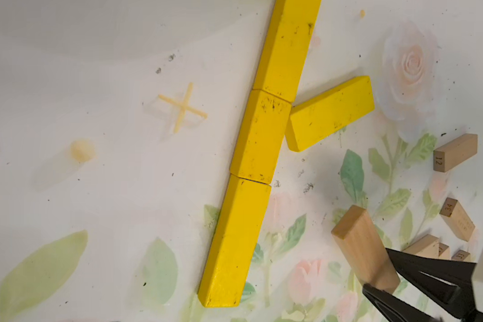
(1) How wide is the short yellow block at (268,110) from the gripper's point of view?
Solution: 1.3 inches
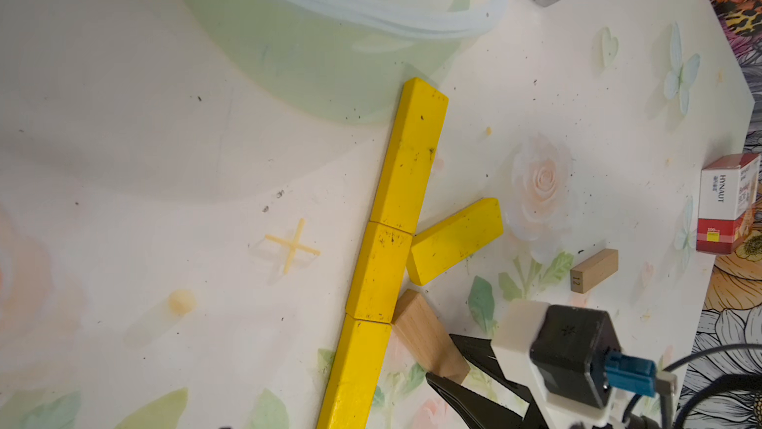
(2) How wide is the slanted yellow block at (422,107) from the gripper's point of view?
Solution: 1.3 inches
